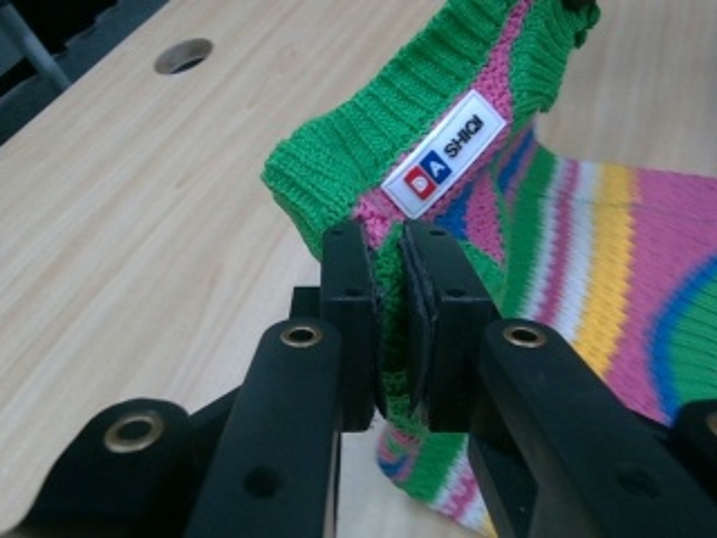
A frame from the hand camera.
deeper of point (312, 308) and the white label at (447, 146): The white label at (447, 146)
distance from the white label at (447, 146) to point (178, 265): 171 mm
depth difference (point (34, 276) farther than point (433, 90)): 135 mm
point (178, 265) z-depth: 249 mm
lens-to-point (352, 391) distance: 83 mm
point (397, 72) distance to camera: 129 mm
